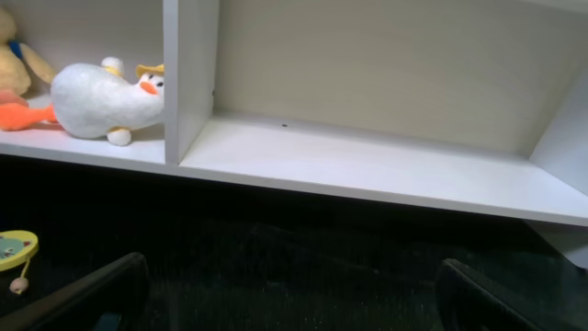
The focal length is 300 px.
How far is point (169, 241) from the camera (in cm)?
32.8
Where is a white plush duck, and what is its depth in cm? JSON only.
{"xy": [107, 107], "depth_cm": 29.2}
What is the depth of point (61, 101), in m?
0.294
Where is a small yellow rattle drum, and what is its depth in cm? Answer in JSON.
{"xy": [19, 242], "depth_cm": 27.4}
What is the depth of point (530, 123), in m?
0.498
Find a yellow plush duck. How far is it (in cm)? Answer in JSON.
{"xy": [16, 53], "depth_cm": 36.0}
